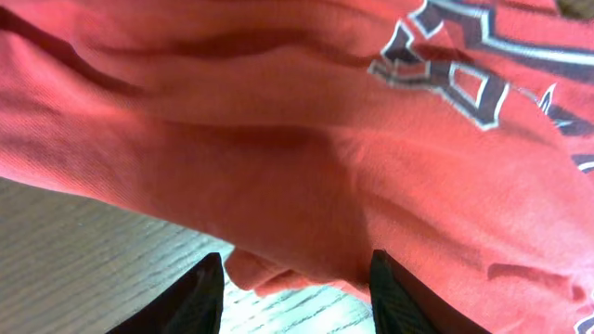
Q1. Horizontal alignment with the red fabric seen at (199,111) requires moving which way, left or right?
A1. left

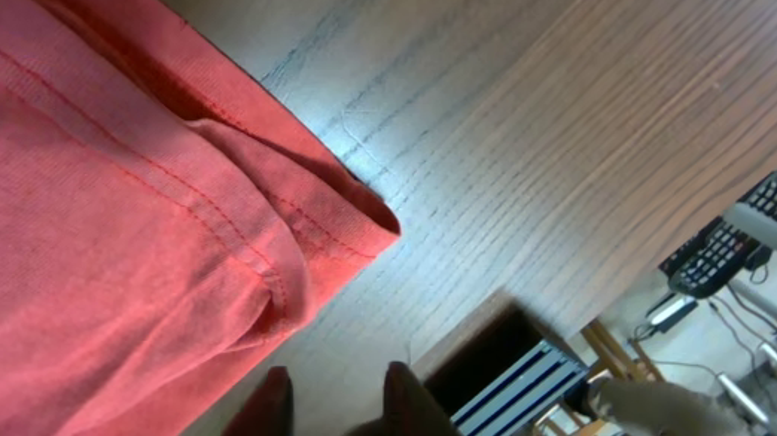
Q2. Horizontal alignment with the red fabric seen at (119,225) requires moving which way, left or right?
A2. left

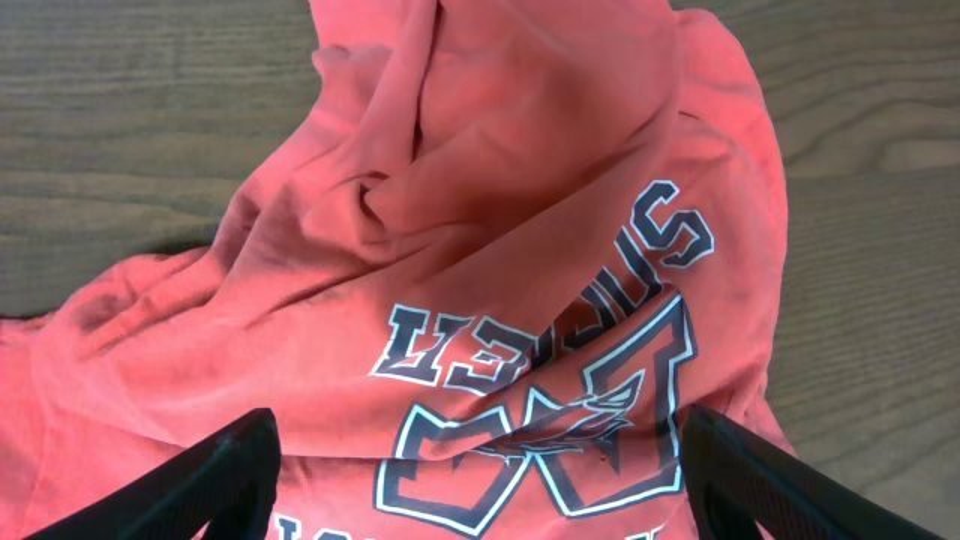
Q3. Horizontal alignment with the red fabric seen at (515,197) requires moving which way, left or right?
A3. right

